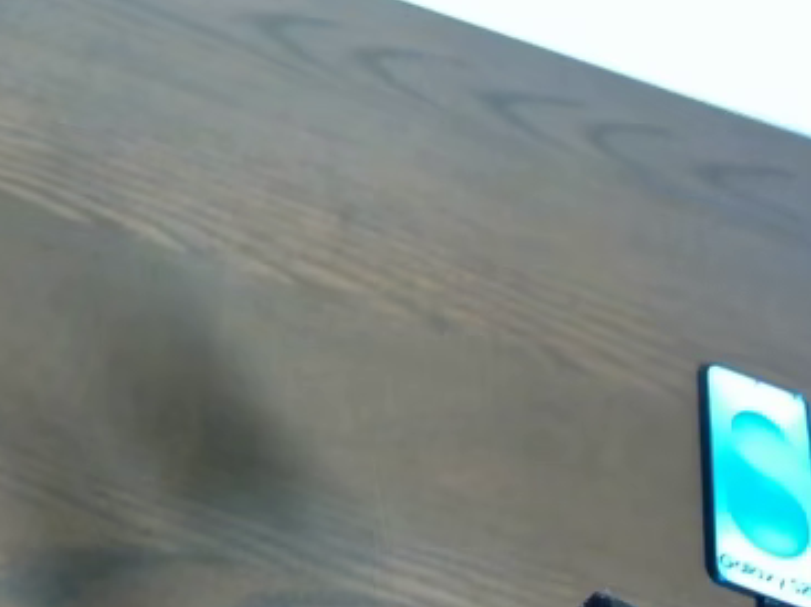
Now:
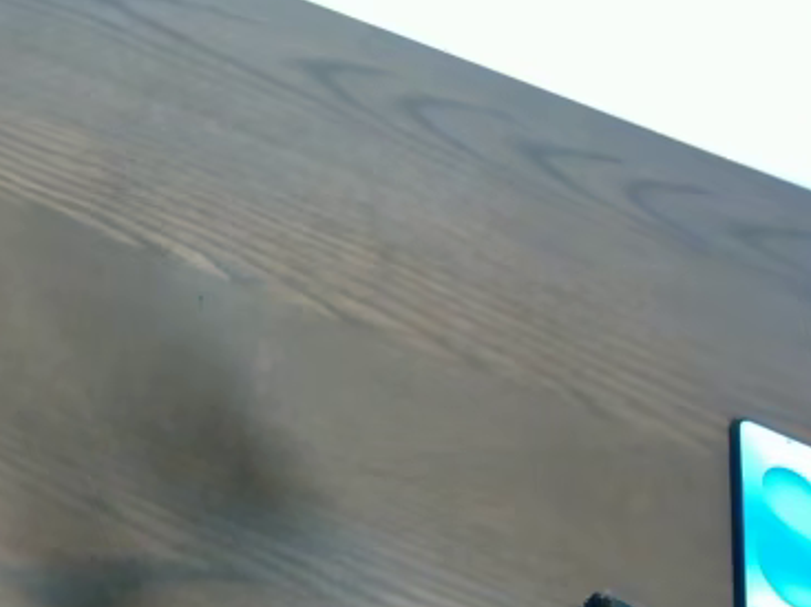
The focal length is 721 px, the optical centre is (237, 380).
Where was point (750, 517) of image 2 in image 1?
[719, 463]
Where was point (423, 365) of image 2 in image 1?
[388, 328]
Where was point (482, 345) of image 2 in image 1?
[448, 304]
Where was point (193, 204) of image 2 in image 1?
[144, 173]
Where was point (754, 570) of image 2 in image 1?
[724, 516]
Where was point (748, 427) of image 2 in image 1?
[716, 371]
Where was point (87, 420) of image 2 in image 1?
[44, 407]
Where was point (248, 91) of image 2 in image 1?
[196, 50]
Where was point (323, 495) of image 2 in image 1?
[291, 469]
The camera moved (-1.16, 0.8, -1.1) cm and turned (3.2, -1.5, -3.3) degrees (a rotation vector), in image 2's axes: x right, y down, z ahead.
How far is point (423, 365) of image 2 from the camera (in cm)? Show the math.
Match in image 1: (388, 328)
Lens distortion: small
With the camera's turn undone = (388, 328) rotated by (-3.2, 1.5, 3.3) degrees = (409, 377)
Parallax in x = 409 - 423 = -14 px
Pixels from centre = 409 - 237 = 172 px
Depth = (focal length · move right - pixels from centre · move ahead) / parallax = (721 · (-1.16) - 172 · (-1.1)) / (-14) = (-836.36 - (-189.2)) / (-14) = -647.16 / (-14) = 46.2 cm
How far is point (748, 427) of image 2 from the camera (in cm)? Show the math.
Match in image 1: (716, 371)
Lens distortion: small
With the camera's turn undone = (716, 371) rotated by (-3.2, 1.5, 3.3) degrees = (743, 440)
Parallax in y = 440 - 427 = 13 px
Pixels from centre = 440 - 380 = 60 px
Depth = (focal length · move down - pixels from centre · move ahead) / parallax = (721 · 0.8 - 60 · (-1.1)) / 13 = (576.8 - (-66)) / 13 = 642.8 / 13 = 49.4 cm
